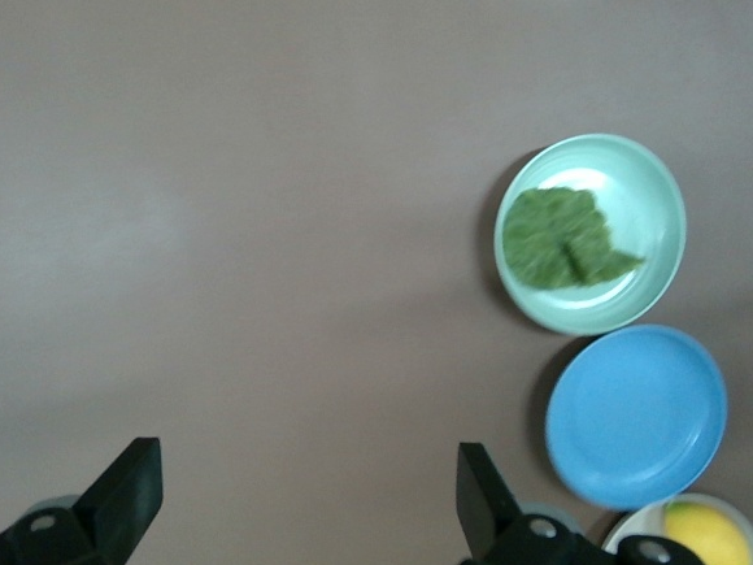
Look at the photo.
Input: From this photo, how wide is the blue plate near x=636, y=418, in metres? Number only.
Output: 0.195
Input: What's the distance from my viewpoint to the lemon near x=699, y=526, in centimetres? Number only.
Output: 51.7
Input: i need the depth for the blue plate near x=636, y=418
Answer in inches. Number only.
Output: 21.0
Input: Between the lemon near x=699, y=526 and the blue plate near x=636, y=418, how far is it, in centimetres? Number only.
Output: 12.1
